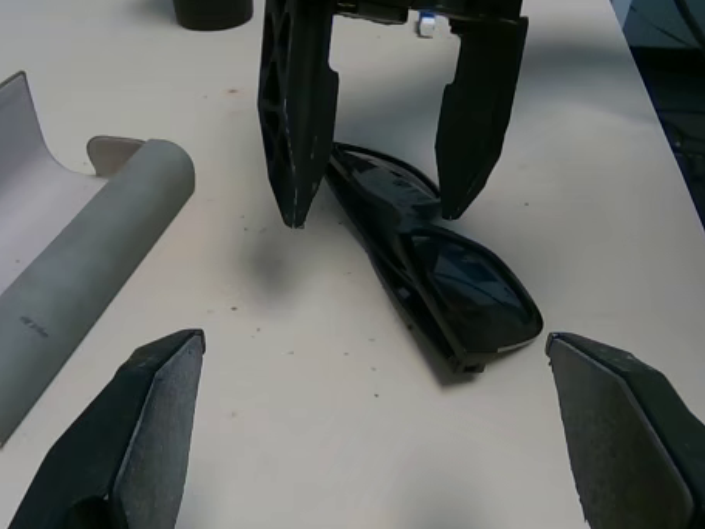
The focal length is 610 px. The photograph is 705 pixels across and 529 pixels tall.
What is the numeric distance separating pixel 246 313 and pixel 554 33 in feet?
1.052

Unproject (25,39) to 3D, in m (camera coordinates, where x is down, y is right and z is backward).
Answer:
(-0.170, -0.247, -0.448)

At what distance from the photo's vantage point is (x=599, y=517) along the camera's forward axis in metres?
0.096

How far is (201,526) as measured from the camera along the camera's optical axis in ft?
0.543

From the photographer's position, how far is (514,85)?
22.0 cm

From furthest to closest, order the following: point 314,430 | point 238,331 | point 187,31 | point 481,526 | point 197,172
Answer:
point 187,31 → point 197,172 → point 238,331 → point 314,430 → point 481,526

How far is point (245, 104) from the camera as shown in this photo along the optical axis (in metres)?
0.359

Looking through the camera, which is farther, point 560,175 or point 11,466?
point 560,175

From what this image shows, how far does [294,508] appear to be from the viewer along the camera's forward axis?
0.558 feet

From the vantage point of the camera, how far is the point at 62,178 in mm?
289

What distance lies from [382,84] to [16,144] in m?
0.207

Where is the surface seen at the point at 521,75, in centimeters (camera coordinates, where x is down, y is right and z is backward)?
(-11.5, 10.2, -38.0)

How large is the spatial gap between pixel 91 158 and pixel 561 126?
242 mm

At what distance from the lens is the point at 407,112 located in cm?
34.8

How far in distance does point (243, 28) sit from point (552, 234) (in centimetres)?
29.8

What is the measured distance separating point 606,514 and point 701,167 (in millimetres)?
1680

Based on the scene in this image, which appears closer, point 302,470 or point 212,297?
point 302,470

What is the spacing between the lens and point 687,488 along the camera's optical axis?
7.5 centimetres

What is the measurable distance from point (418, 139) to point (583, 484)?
0.800 feet

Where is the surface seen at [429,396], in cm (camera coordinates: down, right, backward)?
(4.3, 2.5, -19.9)

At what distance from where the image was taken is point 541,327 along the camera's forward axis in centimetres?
21.5

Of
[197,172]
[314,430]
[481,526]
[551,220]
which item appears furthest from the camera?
[197,172]

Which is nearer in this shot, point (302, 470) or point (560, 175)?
point (302, 470)
